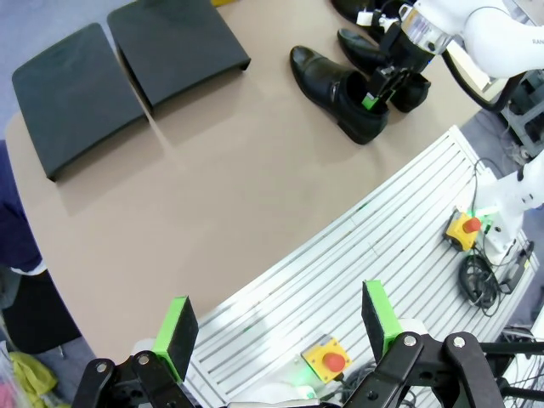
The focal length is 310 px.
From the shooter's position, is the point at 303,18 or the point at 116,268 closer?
the point at 116,268

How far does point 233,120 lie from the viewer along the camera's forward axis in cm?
58.4

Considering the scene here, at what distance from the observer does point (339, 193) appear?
1.910ft

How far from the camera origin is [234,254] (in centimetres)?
51.8

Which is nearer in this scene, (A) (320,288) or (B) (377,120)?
(B) (377,120)

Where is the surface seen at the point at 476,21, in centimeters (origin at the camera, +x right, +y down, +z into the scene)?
(28.2, -25.9, 30.3)

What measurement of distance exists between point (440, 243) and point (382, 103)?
1.411ft

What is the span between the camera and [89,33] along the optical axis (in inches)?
18.11

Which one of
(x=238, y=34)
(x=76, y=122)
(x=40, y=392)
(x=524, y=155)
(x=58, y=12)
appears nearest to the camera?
(x=76, y=122)

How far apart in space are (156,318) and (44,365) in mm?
1279

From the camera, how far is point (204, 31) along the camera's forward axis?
53.2 cm

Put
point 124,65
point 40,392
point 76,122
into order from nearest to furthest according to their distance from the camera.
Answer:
point 76,122 → point 124,65 → point 40,392

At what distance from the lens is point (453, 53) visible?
111.0cm

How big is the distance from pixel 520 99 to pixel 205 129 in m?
2.661

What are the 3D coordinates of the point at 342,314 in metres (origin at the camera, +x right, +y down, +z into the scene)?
(0.158, 0.240, 0.659)

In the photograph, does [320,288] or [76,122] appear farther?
[320,288]

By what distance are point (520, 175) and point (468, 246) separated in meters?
0.239

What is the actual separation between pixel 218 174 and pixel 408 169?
52.9cm

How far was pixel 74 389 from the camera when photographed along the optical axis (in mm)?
1102

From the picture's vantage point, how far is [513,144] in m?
1.955

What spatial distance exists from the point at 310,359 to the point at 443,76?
823mm

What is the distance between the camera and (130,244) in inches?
19.30

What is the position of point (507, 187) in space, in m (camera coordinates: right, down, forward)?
(0.631, -0.058, 0.660)
